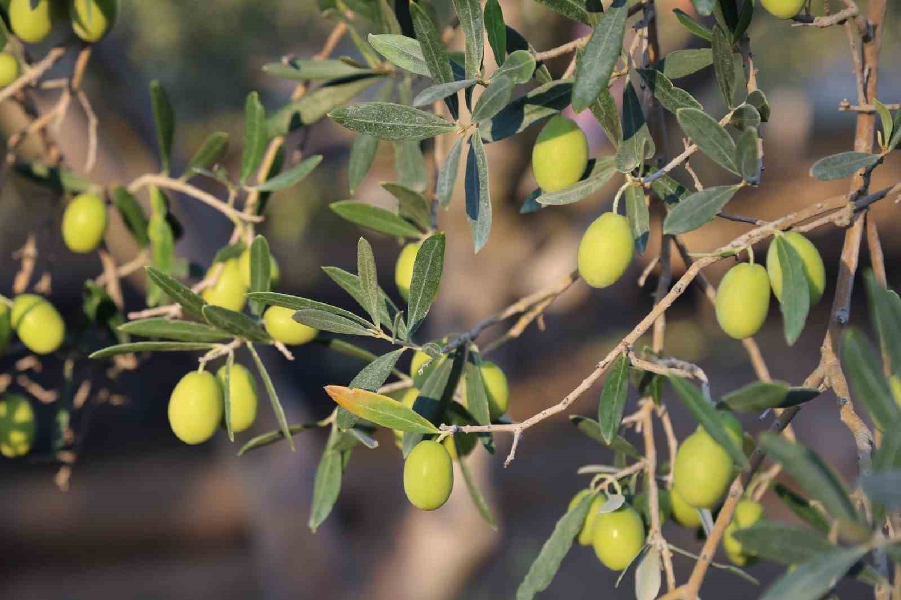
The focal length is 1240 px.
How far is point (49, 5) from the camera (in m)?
0.503
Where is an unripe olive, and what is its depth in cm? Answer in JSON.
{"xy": [702, 470], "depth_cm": 36.0}
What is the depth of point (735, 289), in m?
0.359
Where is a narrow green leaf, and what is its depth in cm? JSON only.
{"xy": [151, 348], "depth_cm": 41.1}
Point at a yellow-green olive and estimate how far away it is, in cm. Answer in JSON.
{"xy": [743, 300], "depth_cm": 35.7}
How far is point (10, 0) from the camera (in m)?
0.509
